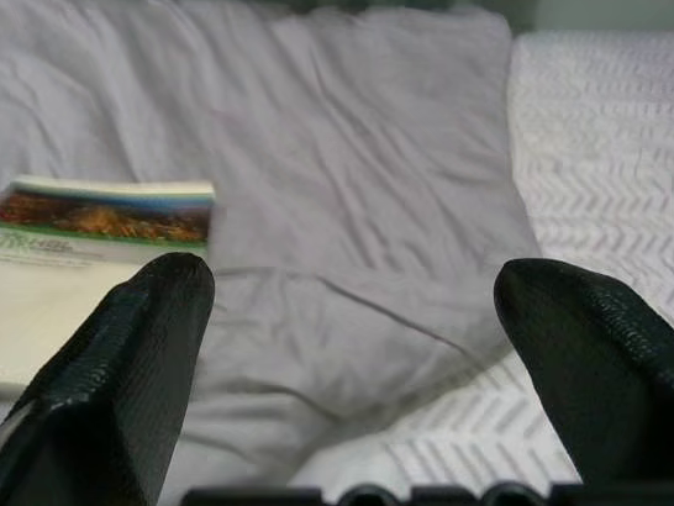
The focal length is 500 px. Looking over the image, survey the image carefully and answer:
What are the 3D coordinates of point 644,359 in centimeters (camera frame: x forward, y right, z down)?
(6.4, 3.9, 1.4)

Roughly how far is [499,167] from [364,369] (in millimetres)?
353

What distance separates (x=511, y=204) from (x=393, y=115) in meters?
0.225

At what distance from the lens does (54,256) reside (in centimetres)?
42.8

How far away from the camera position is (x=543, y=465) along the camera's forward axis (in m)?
0.363

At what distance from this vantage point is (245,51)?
2.689 feet

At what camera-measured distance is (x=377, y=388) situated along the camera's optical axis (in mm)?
366

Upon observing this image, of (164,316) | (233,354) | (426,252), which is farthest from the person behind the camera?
(426,252)

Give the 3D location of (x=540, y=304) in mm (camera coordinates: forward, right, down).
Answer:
(87, 35, 9)

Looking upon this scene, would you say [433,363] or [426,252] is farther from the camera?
[426,252]

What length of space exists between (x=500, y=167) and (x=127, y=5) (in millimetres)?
780

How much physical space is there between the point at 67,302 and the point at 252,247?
0.550 feet

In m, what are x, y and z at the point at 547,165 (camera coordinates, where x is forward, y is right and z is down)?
(0.645, 0.274, -0.113)

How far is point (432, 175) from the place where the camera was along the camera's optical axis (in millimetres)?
579

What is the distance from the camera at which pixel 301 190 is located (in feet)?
1.828

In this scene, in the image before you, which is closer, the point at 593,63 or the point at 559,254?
the point at 559,254

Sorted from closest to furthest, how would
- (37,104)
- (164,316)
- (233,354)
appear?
(164,316) < (233,354) < (37,104)

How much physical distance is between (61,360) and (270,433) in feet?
0.959

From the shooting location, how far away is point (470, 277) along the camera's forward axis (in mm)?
453

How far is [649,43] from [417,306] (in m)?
0.852

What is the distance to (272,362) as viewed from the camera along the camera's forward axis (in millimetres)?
363

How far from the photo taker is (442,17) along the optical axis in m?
0.908
